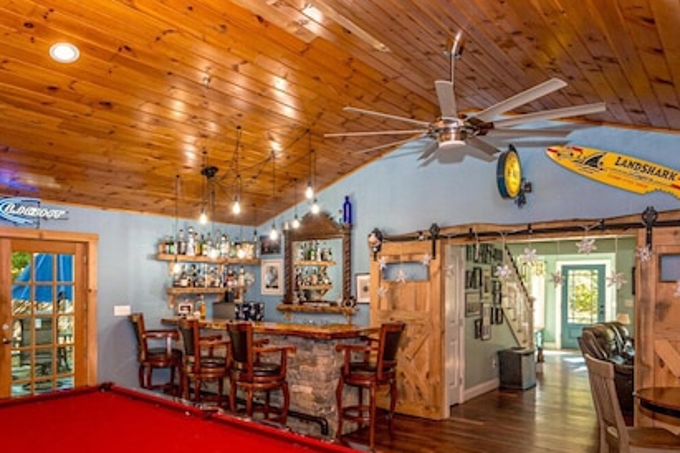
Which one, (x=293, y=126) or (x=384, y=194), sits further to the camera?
(x=384, y=194)

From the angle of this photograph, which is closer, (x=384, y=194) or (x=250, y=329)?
(x=250, y=329)

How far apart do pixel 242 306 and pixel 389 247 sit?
2216 mm

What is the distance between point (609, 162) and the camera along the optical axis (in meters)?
5.43

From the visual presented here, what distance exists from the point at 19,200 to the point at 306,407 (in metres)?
3.80

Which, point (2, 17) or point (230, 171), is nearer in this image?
point (2, 17)

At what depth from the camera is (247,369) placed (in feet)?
15.8

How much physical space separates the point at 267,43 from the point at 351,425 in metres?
3.88

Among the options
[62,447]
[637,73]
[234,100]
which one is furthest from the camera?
[234,100]

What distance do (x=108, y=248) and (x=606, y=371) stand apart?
537cm

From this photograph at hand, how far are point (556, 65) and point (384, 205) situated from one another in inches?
129

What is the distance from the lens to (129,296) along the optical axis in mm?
6460

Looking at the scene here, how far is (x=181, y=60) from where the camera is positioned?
153 inches

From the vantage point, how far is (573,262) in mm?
12947

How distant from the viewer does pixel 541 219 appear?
5830 mm

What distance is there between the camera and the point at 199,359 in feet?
17.0

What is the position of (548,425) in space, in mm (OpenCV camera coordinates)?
(2293, 2228, 5976)

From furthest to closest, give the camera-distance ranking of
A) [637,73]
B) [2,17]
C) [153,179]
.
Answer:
[153,179] → [637,73] → [2,17]

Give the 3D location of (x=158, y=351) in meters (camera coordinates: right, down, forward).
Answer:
(-2.34, 1.60, 6.43)

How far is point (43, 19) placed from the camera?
318 centimetres

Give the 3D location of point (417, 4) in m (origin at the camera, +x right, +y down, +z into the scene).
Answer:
(0.43, -1.27, 3.19)

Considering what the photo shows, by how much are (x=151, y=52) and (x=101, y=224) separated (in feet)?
10.4

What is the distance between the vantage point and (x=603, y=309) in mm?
12432
